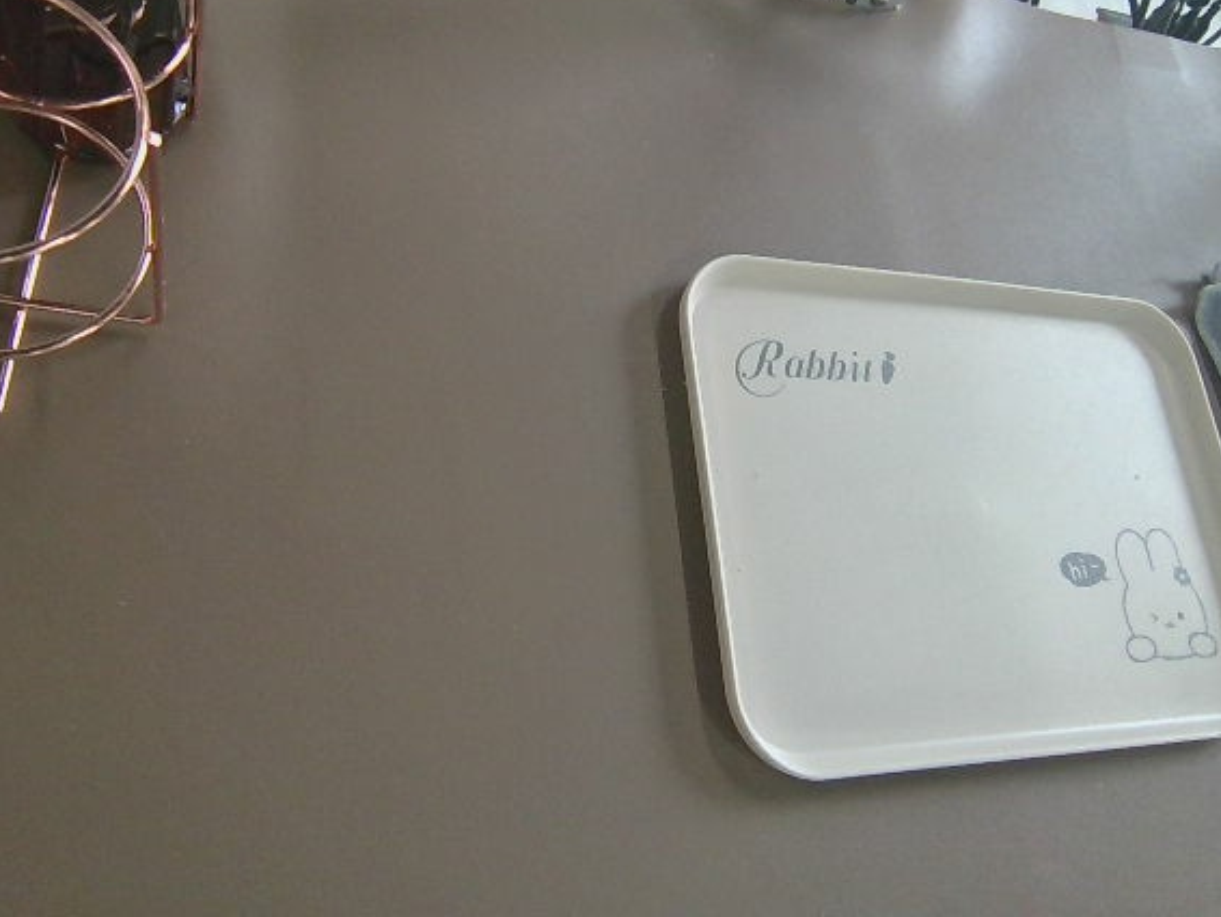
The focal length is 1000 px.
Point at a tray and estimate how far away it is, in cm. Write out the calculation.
Position in the image: (967, 486)
Endpoints: (945, 280), (995, 758)
Apparent size = sqrt((995 - 945)**2 + (758 - 280)**2) = 481 px
Actual size ~ 22.1 cm
Distance = focal length * actual size / apparent size = 1000 * 22.1 / 481 = 45.9 cm
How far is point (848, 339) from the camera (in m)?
0.467
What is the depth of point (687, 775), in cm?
37.0
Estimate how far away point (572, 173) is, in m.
0.446
